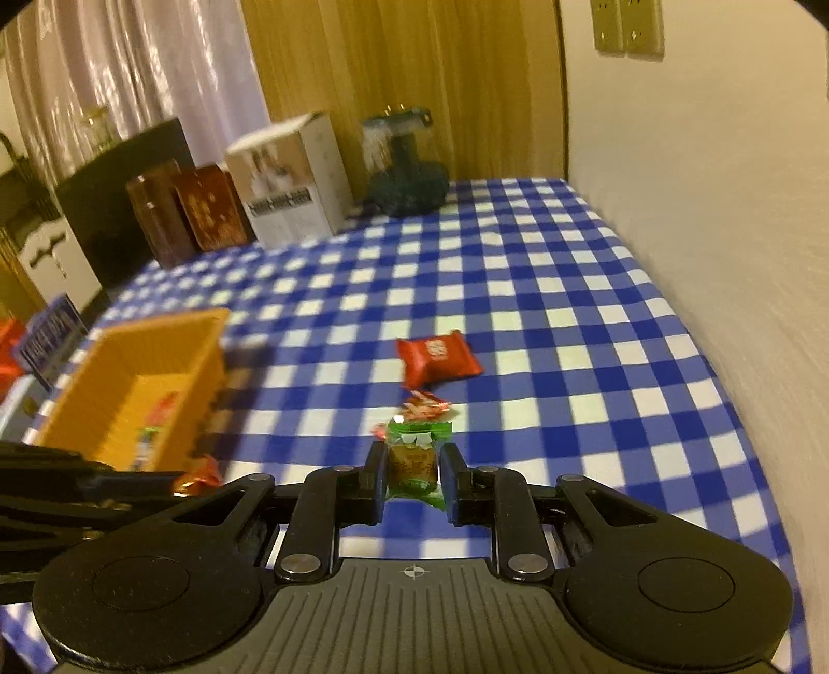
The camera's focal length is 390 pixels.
| breadth of the red pillow-shaped packet near 444,356 | 1.4 inches |
| object length the red pillow-shaped packet near 444,356 | 2.3 inches |
| the red pillow-shaped packet near 444,356 depth (from camera) | 12.2 inches |
| closest between the green packet near 413,443 and the orange plastic tray near 142,361 | The green packet |
